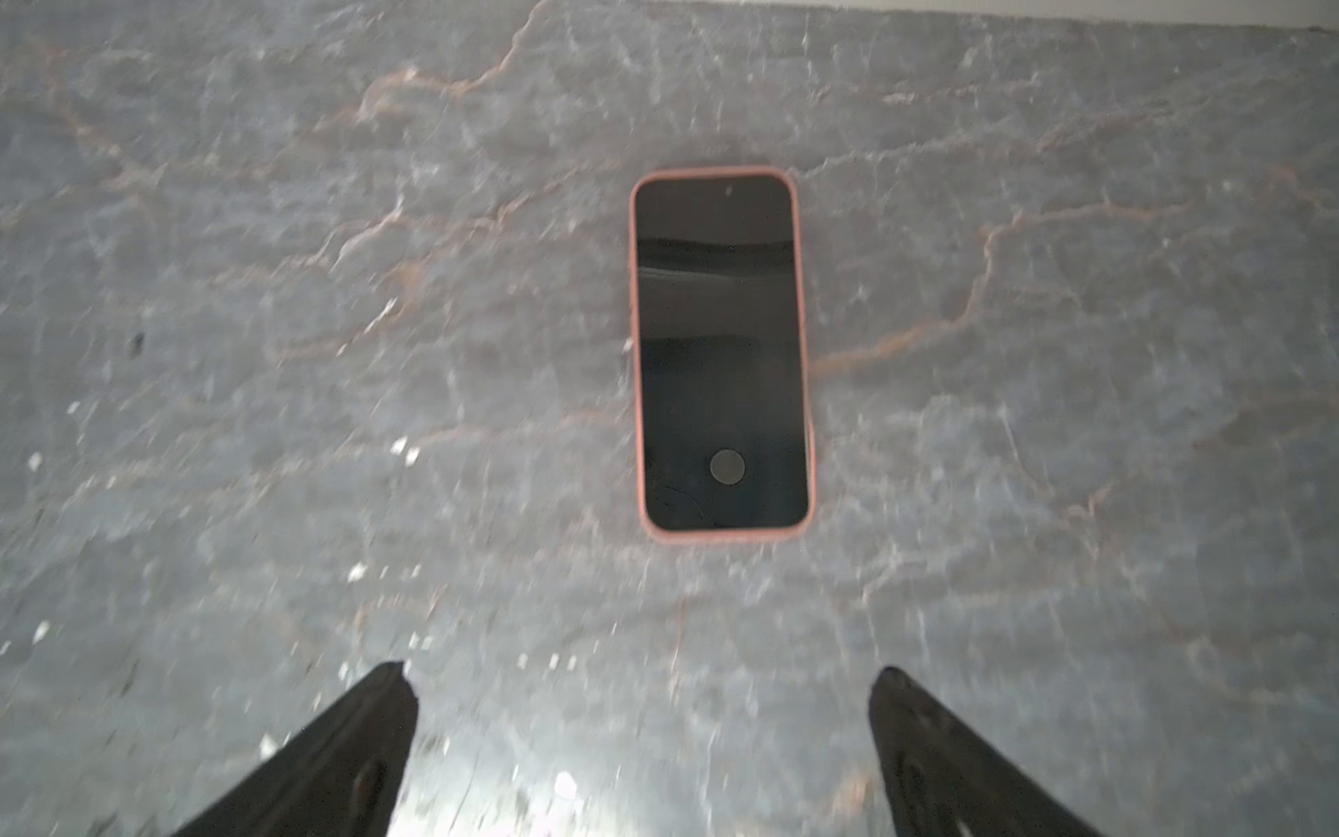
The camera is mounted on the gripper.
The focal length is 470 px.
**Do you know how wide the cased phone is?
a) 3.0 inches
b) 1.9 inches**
a

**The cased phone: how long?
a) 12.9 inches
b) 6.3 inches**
b

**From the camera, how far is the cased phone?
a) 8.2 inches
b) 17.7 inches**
a

